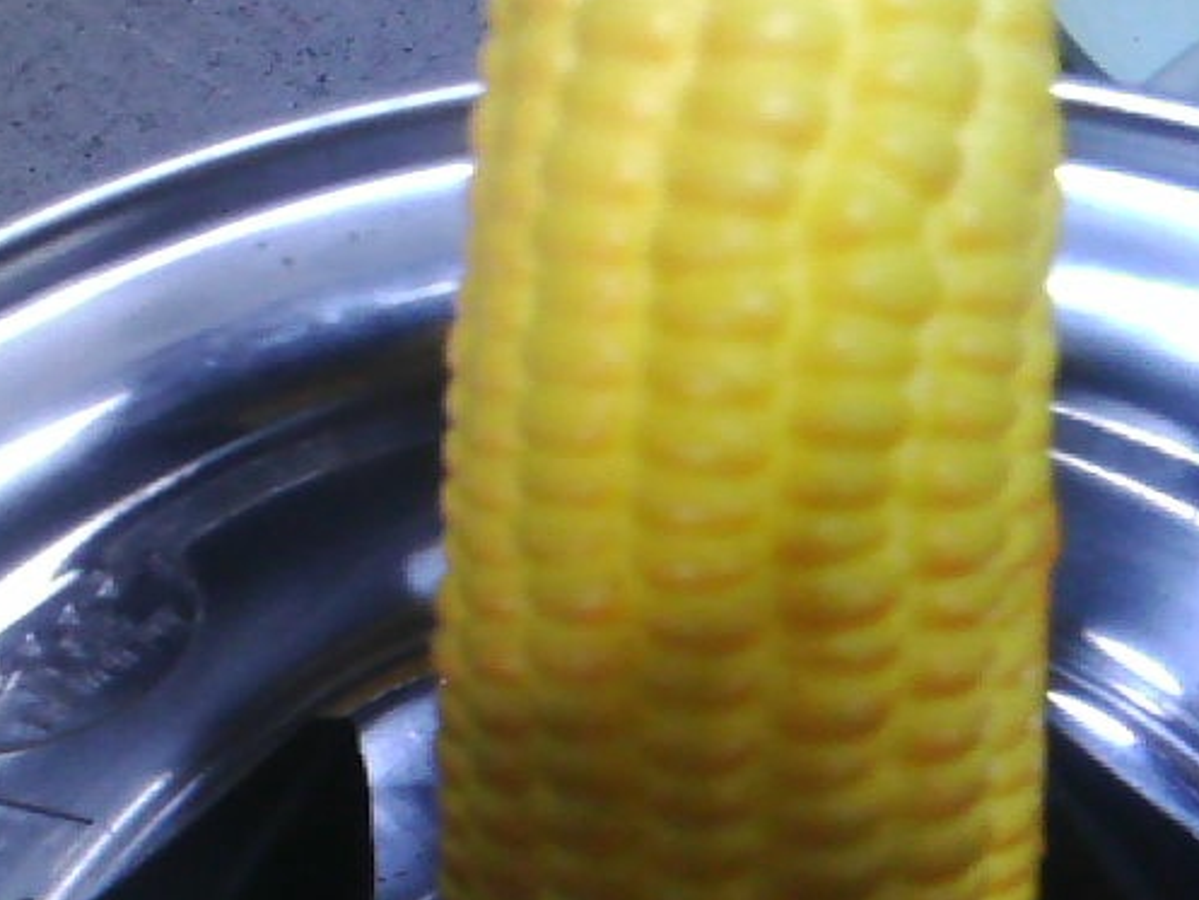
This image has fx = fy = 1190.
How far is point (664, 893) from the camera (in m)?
0.08
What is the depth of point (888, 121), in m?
0.07
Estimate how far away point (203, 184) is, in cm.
11.2
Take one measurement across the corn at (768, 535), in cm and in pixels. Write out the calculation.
Physical size ≈ 4.3 cm
Edges: (446, 531), (1052, 539)
Size in pixels = √((1052 - 446)² + (539 - 531)²) = 606 px
